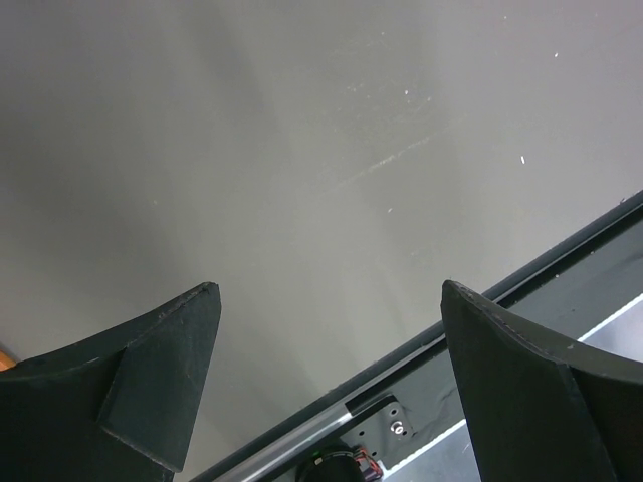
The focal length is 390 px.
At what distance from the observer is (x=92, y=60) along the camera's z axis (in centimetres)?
22.1

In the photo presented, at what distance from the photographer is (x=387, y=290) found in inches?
14.27

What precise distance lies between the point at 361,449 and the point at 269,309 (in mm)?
209

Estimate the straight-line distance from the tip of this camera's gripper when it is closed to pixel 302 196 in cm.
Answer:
15.9

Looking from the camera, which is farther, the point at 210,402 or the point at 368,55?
the point at 210,402

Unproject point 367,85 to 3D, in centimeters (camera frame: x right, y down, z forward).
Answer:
(3.0, -11.4, 28.5)

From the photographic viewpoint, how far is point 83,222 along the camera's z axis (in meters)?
0.249

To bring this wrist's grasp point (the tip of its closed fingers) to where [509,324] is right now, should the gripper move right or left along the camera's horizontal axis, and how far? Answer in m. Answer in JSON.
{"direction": "right", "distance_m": 0.045}

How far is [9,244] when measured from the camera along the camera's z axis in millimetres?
238

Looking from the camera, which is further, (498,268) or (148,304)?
(498,268)

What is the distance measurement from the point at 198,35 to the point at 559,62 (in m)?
0.301

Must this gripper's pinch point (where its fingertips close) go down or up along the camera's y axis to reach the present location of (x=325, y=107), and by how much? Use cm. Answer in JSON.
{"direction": "up", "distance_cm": 11.5}

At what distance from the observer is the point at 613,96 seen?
377mm

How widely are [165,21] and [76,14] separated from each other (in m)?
0.045

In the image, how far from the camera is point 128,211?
257 millimetres

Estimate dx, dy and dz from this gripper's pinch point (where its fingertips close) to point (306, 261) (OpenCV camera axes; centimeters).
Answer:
(-1.7, -0.3, 17.1)

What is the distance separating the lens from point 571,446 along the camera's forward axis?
6.8 cm

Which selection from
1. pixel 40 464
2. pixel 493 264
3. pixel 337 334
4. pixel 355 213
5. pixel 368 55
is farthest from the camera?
pixel 493 264

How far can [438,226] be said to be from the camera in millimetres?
357

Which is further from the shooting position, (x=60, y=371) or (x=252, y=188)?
(x=252, y=188)

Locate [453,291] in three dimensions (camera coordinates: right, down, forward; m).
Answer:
(0.044, 0.017, 0.135)

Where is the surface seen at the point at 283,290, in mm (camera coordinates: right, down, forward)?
(-35, 40, 322)

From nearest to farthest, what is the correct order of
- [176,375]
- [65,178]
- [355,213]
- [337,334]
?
[176,375] → [65,178] → [355,213] → [337,334]

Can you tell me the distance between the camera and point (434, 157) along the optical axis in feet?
1.077

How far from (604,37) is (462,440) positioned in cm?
46.2

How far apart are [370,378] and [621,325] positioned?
1.248 feet

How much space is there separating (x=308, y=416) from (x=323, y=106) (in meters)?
0.291
